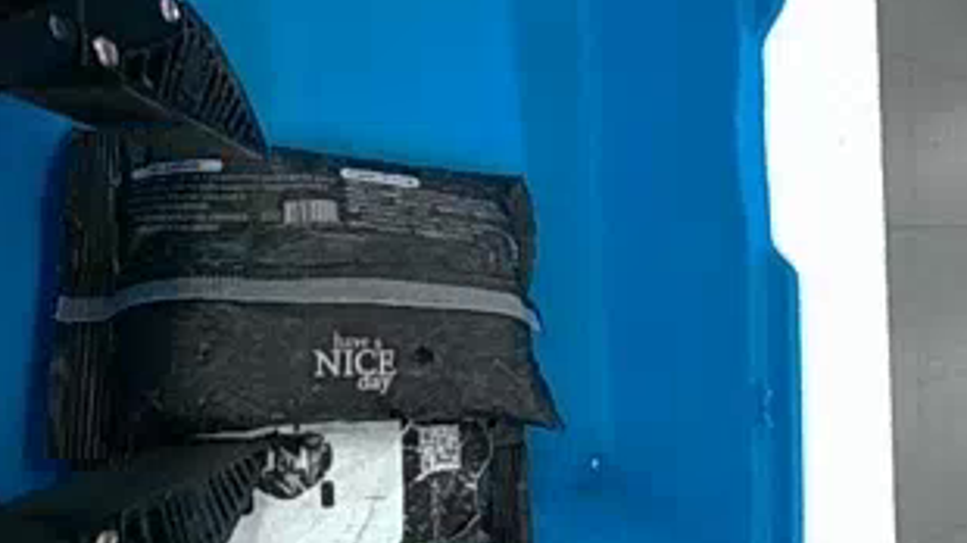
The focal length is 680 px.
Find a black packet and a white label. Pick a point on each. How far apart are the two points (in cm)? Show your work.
Black packet: pixel (297, 285), depth: about 18.2 cm
White label: pixel (329, 494), depth: about 19.1 cm
Offset in the image plane: about 5.9 cm
Depth offset = 19.1 - 18.2 = 0.9 cm
Straight-line distance = sqrt(offset in the image plane^2 + depth offset^2) = sqrt(5.9^2 + 0.9^2) = 6.0 cm
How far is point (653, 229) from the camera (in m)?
0.255
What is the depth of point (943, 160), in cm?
180.9
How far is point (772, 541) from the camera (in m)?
0.228
